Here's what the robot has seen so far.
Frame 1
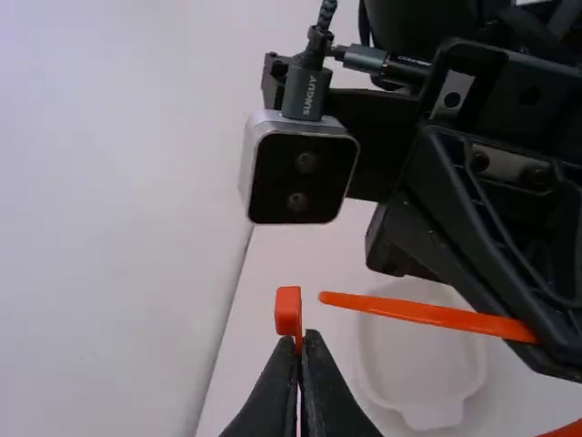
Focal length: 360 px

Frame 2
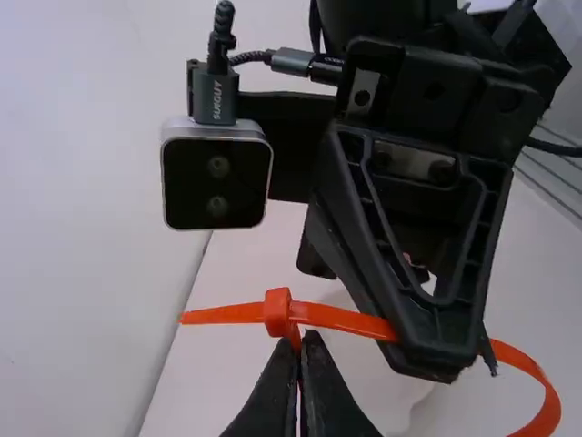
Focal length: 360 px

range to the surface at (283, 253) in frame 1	78.2 cm
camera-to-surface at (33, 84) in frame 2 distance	49.5 cm
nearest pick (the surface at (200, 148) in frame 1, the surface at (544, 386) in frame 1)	the surface at (544, 386) in frame 1
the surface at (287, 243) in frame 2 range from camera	74.8 cm
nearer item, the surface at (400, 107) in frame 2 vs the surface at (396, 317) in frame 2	the surface at (396, 317) in frame 2
